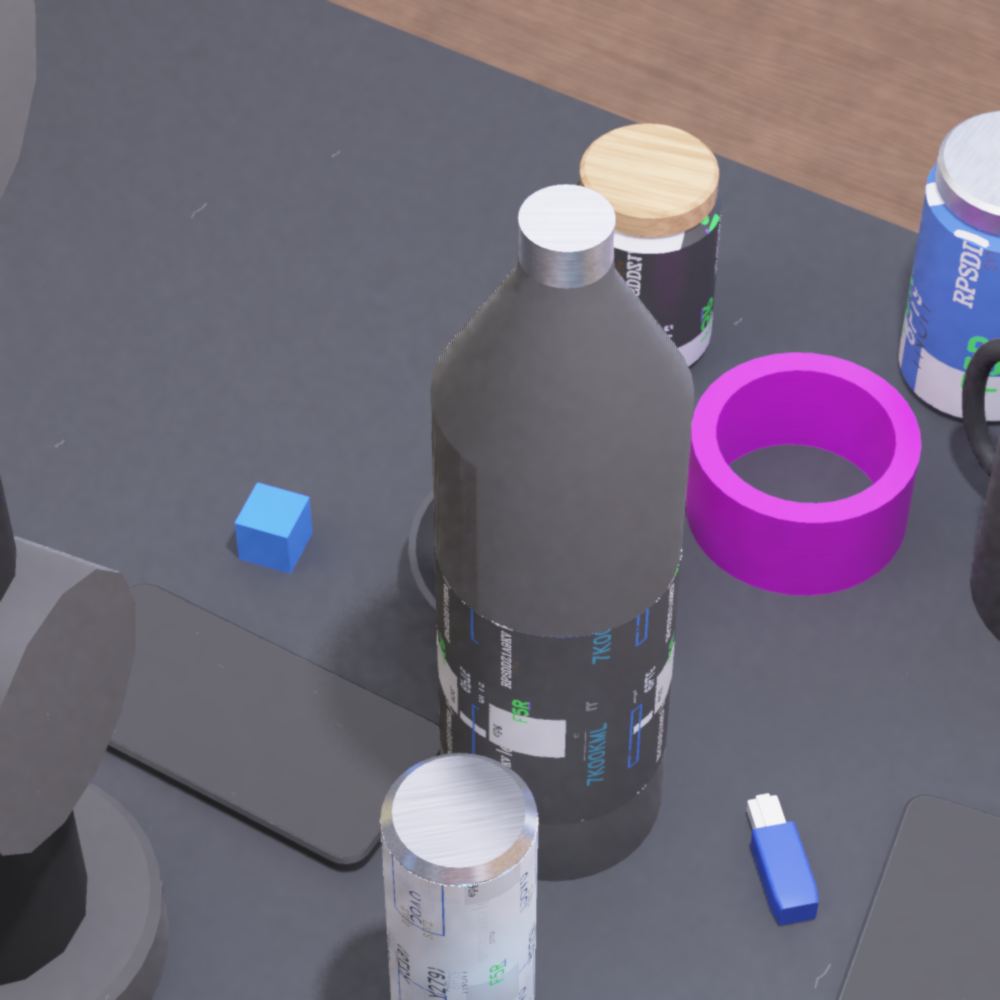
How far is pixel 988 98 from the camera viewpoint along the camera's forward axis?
2.44m

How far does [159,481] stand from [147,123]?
0.779ft

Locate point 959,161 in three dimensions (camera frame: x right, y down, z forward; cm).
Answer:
(19.2, -14.2, 111.6)

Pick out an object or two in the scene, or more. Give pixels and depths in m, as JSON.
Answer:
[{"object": "jar", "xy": [662, 223], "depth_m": 1.135}, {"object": "can", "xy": [460, 881], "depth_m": 0.883}]

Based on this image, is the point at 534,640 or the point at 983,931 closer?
the point at 534,640

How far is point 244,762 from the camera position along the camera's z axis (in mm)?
1063

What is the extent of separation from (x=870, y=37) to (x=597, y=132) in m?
1.23

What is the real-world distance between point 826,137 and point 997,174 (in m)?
1.31

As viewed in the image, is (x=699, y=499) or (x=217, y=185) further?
(x=217, y=185)

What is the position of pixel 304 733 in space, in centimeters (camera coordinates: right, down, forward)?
(-7.9, 9.4, 107.2)

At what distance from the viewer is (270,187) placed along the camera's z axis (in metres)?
1.29

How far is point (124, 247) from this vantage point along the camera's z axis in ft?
4.16

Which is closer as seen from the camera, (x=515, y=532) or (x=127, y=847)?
(x=515, y=532)

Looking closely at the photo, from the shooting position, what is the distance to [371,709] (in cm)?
108.0

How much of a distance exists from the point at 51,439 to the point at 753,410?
311 millimetres

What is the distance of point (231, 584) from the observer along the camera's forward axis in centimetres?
113.3

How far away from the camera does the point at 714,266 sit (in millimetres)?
1179

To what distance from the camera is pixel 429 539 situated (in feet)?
3.68
